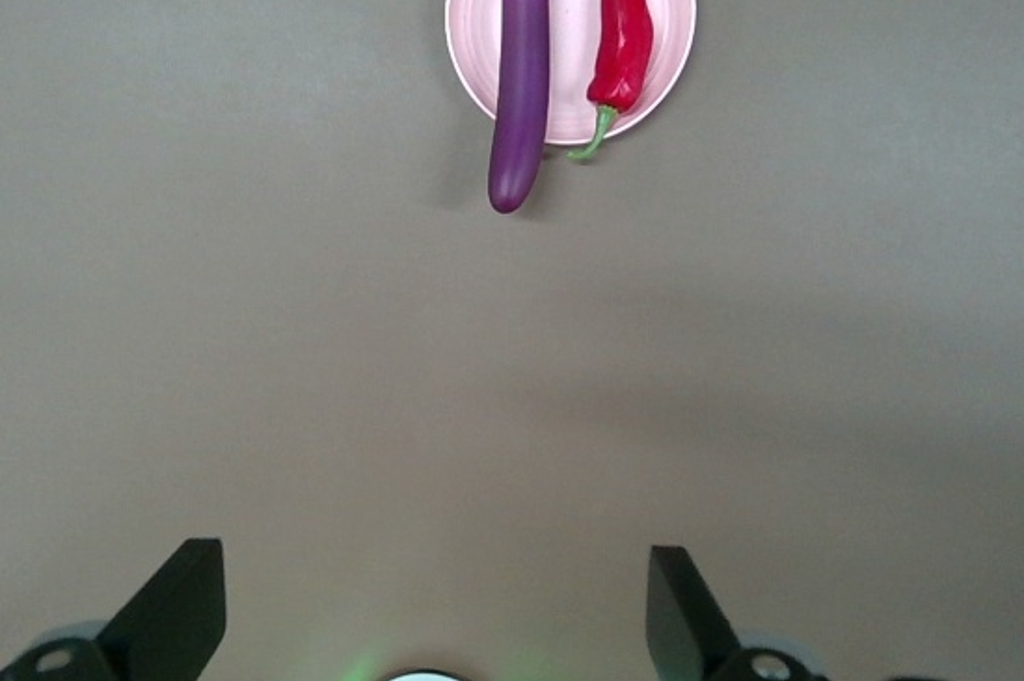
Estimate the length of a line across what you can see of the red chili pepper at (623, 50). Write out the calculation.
True size: about 4.0 cm
Edges: (598, 46), (650, 55)
Apparent size = sqrt((650 - 598)^2 + (55 - 46)^2) = 53 px
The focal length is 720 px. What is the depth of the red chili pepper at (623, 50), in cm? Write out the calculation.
Distance = focal length * true size / apparent size = 720 * 4.0 / 53 = 54.3 cm
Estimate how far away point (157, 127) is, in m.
0.622
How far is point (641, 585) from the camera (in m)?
0.693
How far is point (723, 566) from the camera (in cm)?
68.6
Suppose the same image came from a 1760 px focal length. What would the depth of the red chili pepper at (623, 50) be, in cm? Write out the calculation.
Distance = focal length * true size / apparent size = 1760 * 4.0 / 53 = 132.8 cm
